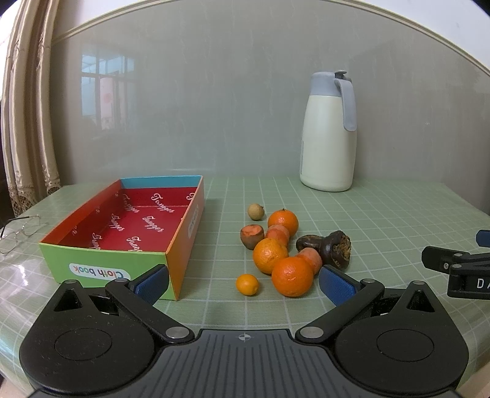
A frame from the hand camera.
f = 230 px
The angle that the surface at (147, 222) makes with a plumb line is 89°.
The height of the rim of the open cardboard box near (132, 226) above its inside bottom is 2.3in.
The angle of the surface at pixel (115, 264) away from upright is 1°.
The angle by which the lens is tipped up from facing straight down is 68°.
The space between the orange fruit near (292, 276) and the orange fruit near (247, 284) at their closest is 0.6in.
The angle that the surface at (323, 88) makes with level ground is 89°.
